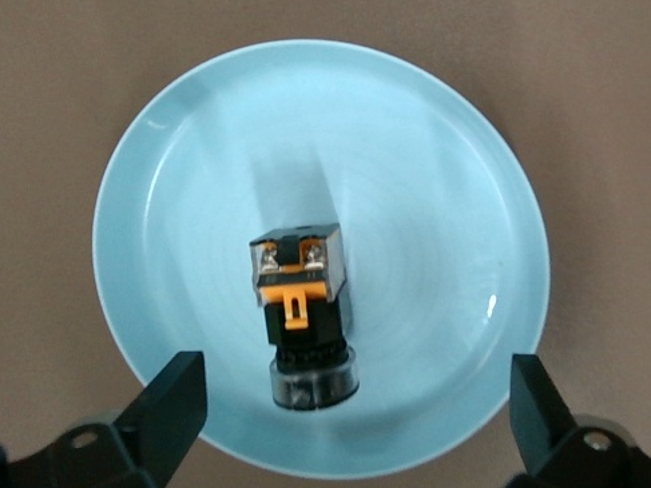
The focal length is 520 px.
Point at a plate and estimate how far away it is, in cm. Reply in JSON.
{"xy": [161, 195], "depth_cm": 22.2}
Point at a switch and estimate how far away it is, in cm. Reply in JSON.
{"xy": [304, 308], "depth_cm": 19.2}
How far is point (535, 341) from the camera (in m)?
0.20
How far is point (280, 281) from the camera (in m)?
0.19
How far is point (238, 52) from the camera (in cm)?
19.6
